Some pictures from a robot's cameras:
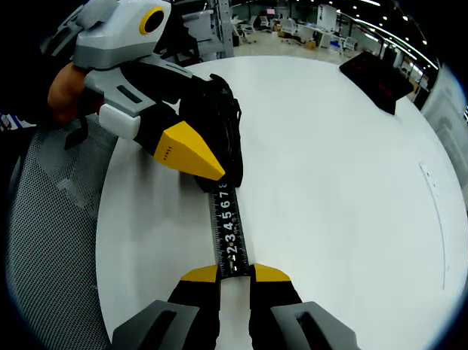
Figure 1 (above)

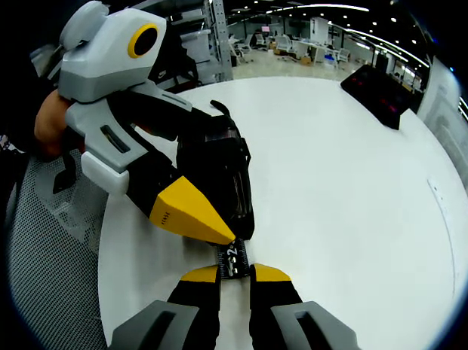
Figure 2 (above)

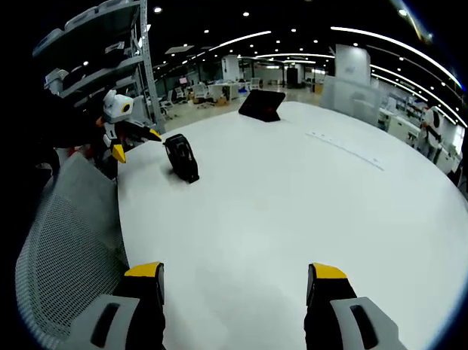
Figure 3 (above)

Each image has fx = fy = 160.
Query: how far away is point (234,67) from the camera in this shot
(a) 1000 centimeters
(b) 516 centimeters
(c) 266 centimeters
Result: (b) 516 centimeters
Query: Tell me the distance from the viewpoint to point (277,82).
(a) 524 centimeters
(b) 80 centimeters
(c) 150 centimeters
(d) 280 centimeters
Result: (a) 524 centimeters
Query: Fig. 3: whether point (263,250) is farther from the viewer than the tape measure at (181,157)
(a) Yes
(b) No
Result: (b) No
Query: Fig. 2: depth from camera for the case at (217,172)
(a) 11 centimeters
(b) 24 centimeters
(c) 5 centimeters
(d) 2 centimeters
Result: (a) 11 centimeters
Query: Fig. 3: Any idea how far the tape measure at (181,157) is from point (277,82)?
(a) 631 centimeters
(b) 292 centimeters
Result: (a) 631 centimeters
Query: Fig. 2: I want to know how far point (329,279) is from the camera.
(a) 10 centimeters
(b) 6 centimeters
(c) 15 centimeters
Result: (a) 10 centimeters
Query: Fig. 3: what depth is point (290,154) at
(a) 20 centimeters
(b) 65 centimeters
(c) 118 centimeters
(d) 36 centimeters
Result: (d) 36 centimeters
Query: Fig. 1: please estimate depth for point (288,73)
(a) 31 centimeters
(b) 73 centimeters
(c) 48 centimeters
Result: (a) 31 centimeters
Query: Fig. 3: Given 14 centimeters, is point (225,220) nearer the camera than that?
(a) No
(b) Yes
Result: (a) No
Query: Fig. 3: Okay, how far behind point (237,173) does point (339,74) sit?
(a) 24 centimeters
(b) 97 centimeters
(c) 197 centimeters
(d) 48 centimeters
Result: (d) 48 centimeters
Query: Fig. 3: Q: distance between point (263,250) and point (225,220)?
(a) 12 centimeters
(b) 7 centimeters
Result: (b) 7 centimeters
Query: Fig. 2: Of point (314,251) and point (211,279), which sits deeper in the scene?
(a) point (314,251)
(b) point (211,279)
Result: (a) point (314,251)
